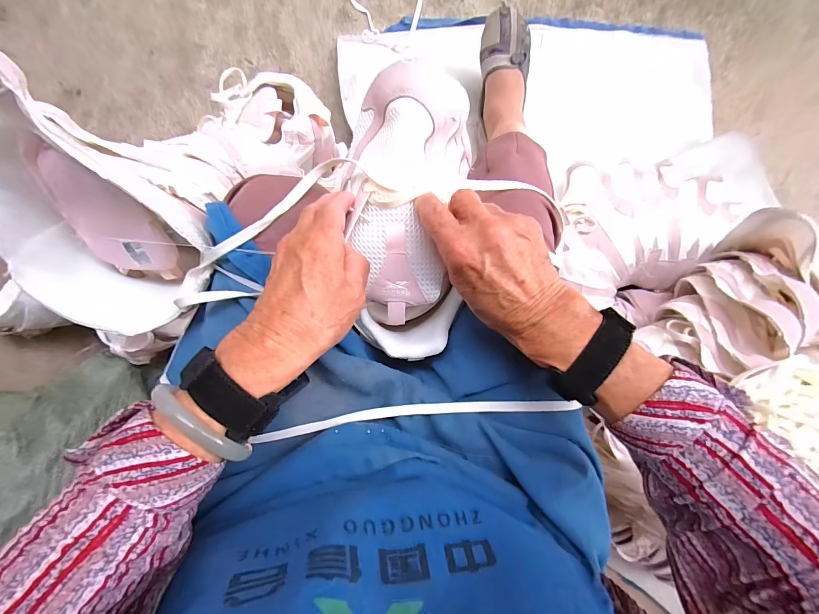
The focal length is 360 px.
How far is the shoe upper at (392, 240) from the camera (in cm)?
31.5
